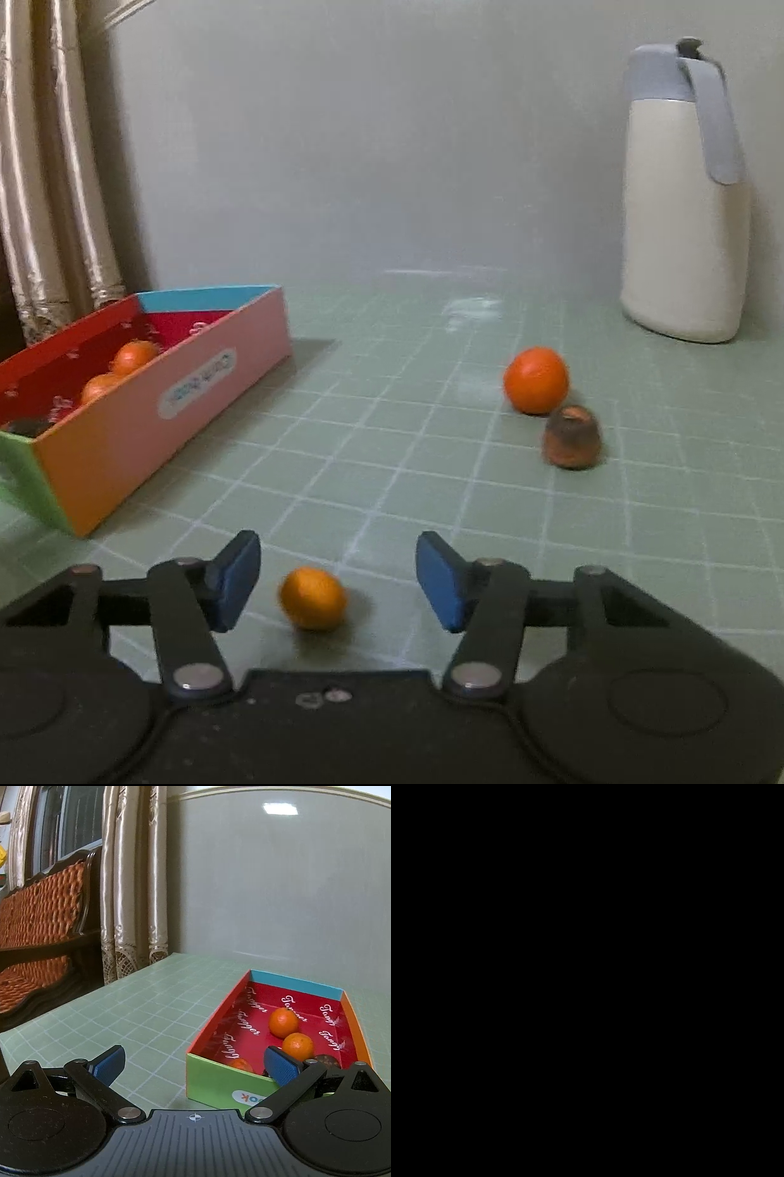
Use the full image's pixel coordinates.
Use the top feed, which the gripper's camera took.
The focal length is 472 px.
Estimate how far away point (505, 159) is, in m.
0.425
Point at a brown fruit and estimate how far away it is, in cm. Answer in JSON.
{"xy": [573, 437], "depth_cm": 19.2}
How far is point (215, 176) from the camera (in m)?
0.596
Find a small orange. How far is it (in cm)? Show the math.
Position in the image: (312, 599)
Edges: (278, 599), (348, 599)
Apparent size = 348 - 278 = 70 px
Actual size ≈ 2.2 cm
Depth = focal length × actual size / apparent size = 472 × 2.2 / 70 = 14.8 cm
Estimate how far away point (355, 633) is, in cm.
14.7
